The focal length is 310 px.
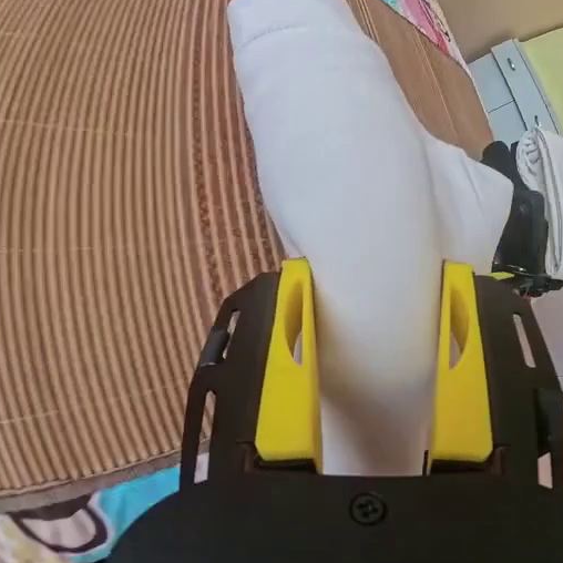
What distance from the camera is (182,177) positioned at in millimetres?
273

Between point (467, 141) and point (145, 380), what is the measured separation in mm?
959

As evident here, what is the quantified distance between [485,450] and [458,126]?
3.136 feet

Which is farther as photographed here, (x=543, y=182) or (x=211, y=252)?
(x=543, y=182)

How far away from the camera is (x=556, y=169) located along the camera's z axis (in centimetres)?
52.2

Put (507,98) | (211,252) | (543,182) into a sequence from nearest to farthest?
(211,252) → (543,182) → (507,98)

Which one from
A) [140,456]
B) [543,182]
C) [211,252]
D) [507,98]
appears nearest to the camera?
[140,456]

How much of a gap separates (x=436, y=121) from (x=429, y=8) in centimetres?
91.1

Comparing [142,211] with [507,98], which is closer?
[142,211]

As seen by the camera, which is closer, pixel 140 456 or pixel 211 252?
pixel 140 456

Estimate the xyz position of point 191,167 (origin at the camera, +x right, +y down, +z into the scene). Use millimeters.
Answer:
(-87, -101, 280)

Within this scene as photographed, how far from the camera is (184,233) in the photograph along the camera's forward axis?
10.47 inches

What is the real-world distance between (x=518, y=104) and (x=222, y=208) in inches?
94.74

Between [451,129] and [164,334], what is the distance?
85.0 cm

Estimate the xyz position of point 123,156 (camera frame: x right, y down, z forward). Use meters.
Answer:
(-0.139, -0.099, 0.244)

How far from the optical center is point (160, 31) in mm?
277

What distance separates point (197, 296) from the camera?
10.26 inches

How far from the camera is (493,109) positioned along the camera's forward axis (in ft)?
5.624

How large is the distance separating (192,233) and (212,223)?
0.072 feet

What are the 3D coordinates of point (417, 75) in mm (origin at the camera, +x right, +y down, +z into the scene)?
(320, -546, 656)

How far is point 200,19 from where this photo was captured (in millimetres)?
310

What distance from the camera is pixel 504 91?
1618mm

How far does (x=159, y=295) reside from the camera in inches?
9.59
